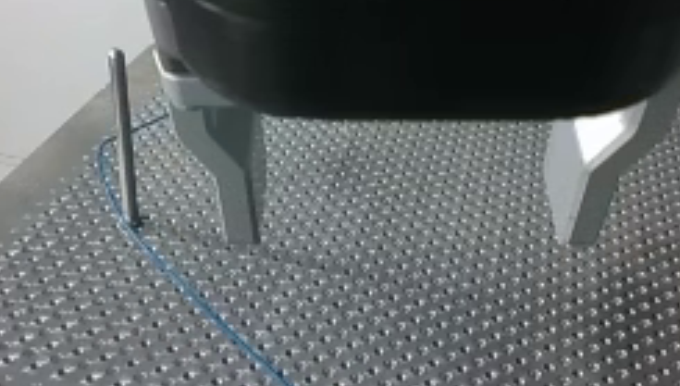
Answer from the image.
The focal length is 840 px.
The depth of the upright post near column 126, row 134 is 26.1 inches.
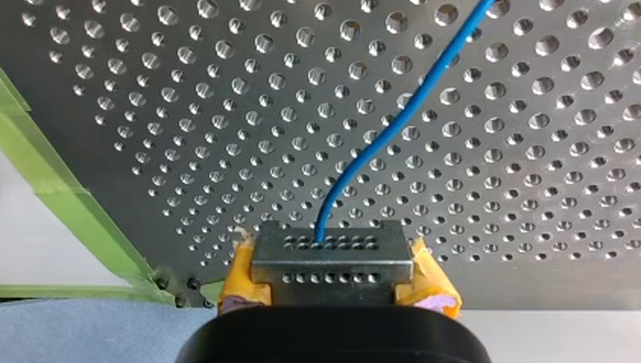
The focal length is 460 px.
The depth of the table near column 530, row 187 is 10.0 inches.
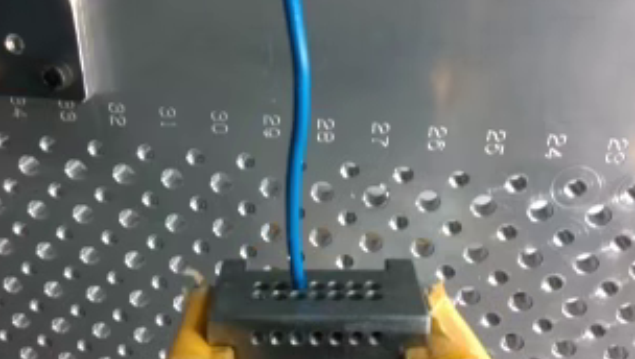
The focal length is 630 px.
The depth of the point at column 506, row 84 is 8.5 inches.
